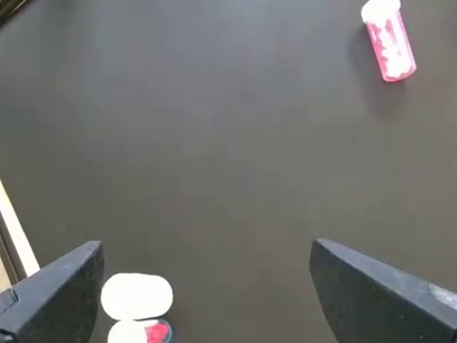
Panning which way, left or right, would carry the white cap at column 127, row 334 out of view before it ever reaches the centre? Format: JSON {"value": "right"}
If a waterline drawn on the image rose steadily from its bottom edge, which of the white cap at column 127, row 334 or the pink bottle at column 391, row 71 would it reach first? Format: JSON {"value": "the white cap"}
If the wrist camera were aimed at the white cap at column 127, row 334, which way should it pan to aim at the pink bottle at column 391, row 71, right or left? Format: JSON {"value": "right"}
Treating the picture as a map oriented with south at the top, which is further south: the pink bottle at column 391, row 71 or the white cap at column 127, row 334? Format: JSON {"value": "the pink bottle"}
